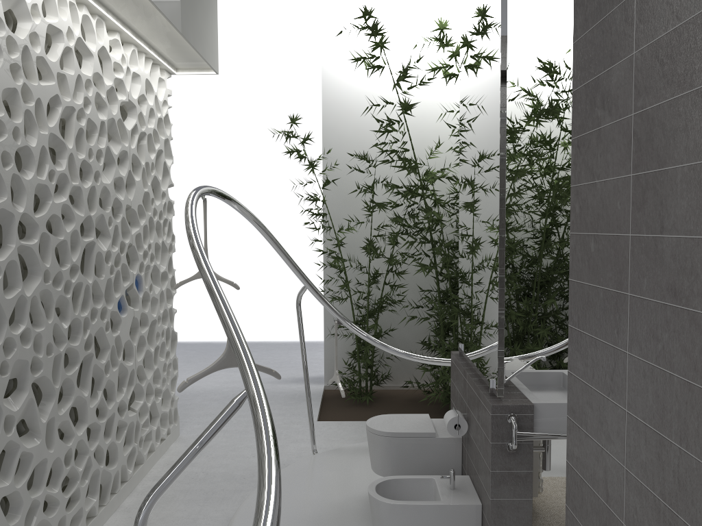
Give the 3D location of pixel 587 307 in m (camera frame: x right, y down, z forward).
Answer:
(0.63, 0.12, 1.61)

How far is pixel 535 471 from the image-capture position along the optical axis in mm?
3517

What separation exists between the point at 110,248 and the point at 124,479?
1.58 m

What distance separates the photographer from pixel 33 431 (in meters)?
2.99

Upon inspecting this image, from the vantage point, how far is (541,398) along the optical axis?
10.5 ft

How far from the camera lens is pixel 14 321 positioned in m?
2.85

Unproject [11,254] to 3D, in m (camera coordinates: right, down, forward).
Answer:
(-1.54, -0.04, 2.75)

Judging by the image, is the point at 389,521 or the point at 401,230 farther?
the point at 401,230

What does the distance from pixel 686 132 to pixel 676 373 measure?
46 centimetres

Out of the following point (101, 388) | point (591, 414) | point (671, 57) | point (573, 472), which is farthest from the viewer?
point (101, 388)

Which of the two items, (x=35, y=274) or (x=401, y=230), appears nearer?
(x=35, y=274)

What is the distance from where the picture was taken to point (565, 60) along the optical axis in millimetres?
6728

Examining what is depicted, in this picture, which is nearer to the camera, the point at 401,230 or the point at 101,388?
the point at 101,388

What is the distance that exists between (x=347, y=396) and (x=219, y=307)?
14.6ft

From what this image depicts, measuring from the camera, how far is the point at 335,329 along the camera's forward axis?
479 cm

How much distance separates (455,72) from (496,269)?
4479 mm

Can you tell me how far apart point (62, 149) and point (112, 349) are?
134 cm

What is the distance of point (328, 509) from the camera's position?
359cm

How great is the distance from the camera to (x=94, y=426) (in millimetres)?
3664

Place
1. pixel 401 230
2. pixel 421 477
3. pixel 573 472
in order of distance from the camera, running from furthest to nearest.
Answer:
pixel 401 230, pixel 421 477, pixel 573 472

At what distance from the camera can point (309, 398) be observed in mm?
4727

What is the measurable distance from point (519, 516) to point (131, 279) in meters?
2.89

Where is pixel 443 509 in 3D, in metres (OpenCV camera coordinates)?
(0.46, 1.22, 3.00)
